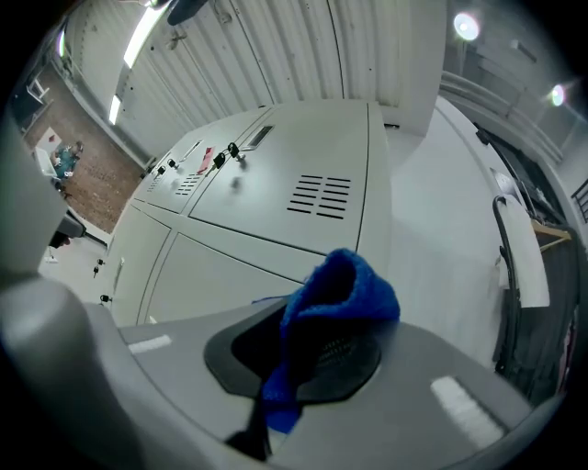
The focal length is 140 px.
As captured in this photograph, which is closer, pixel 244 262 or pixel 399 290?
pixel 244 262

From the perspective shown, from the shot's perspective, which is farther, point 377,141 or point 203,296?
point 377,141

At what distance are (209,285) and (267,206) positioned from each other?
0.120 m

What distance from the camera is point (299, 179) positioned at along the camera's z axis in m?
0.180

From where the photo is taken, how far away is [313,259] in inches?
5.16

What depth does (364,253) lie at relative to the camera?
12.2 centimetres

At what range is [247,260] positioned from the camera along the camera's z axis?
14.6cm

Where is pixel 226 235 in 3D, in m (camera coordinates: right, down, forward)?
(-0.088, 0.004, 0.167)

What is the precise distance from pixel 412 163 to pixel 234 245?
1107 millimetres

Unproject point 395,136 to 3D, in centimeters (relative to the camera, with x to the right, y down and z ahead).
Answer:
(80.1, -77.2, 83.4)

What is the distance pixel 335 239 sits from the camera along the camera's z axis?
135 mm

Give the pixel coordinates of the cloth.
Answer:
(345, 285)

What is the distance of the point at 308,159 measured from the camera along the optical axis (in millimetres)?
194

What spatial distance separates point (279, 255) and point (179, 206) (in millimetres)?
246

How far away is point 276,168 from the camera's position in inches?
7.91

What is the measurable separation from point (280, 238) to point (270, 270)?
36mm

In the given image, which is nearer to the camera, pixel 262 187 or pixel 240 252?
pixel 240 252

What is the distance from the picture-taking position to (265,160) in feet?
0.712
